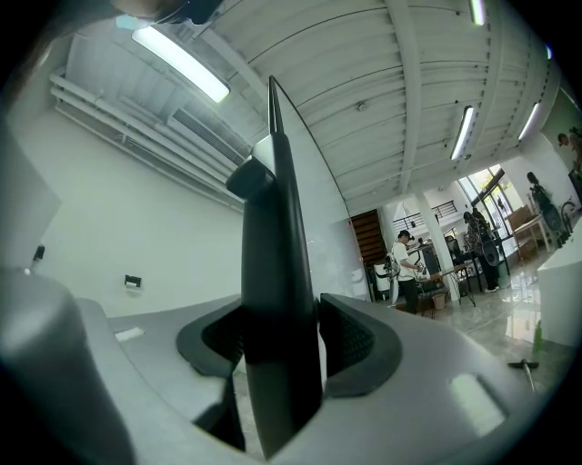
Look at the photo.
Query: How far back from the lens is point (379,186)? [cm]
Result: Approx. 272.0 cm
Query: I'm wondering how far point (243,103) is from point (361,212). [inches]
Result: Approx. 126.0 in
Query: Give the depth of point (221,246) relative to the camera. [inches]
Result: Approx. 77.0 in
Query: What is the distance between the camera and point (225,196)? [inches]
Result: Approx. 87.6 in
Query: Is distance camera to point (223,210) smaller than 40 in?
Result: No
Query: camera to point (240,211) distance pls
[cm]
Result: Approx. 247.5 cm
